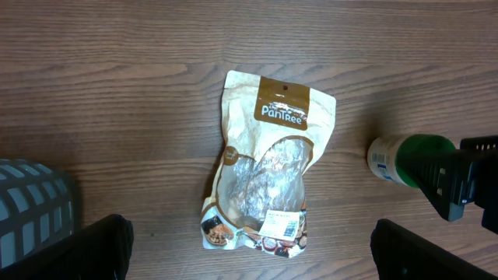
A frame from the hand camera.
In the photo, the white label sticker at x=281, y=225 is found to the right of the gripper.
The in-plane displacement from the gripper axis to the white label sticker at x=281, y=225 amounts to 3.8 centimetres right and 16.0 centimetres down.
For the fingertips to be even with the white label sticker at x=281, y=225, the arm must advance 16.5 centimetres.
